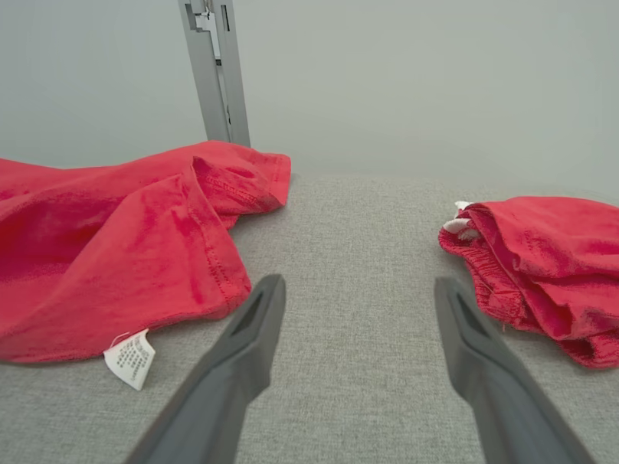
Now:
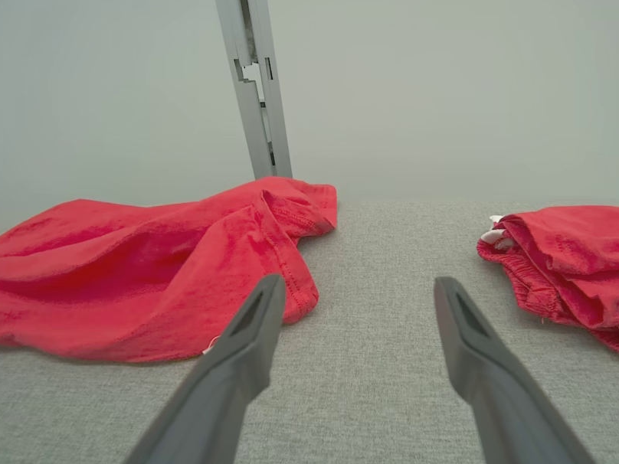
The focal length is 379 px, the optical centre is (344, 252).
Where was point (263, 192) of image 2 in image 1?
[195, 159]
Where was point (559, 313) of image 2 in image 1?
[522, 319]
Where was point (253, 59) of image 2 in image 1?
[207, 5]
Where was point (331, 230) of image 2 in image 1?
[278, 208]
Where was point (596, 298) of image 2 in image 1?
[565, 306]
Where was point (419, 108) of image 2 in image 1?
[390, 77]
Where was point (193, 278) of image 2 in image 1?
[96, 262]
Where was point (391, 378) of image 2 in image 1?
[327, 391]
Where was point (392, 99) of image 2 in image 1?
[362, 64]
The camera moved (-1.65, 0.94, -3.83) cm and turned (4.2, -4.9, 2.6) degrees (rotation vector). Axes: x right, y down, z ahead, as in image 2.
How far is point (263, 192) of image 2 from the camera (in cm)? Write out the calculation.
Same point in image 1: (195, 159)
Lens distortion: small
Corrected for the turn = (195, 159) rotated by (-4.2, 4.9, -2.6) degrees = (230, 196)
Parallax in x = 230 - 263 = -33 px
Pixels from centre = 230 - 344 = -114 px
Depth = (focal length × move right - pixels from centre × move ahead) / parallax = (379 × (-1.65) - (-114) × (-3.83)) / (-33) = (-625.35 - 436.62) / (-33) = -1061.97 / (-33) = 32.2 cm
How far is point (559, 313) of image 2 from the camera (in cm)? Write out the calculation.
Same point in image 1: (522, 319)
Lens distortion: small
Corrected for the turn = (522, 319) rotated by (-4.2, 4.9, -2.6) degrees = (570, 342)
Parallax in y = 342 - 313 = 29 px
Pixels from centre = 342 - 252 = 90 px
Depth = (focal length × move down - pixels from centre × move ahead) / parallax = (379 × 0.94 - 90 × (-3.83)) / 29 = (356.26 - (-344.7)) / 29 = 700.96 / 29 = 24.2 cm
